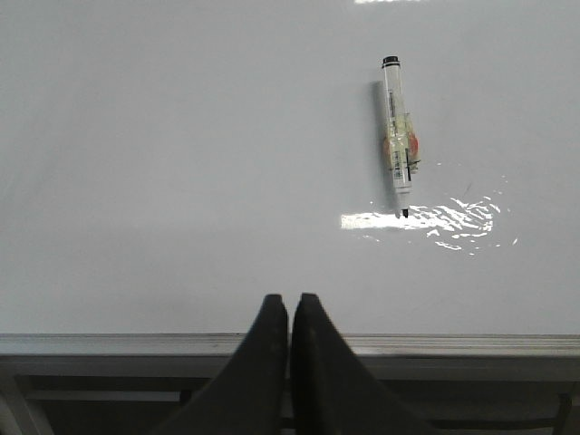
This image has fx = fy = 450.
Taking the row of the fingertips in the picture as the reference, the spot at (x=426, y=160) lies above it.
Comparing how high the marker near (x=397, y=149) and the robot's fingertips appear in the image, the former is higher.
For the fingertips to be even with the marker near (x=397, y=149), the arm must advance 10.5 inches.
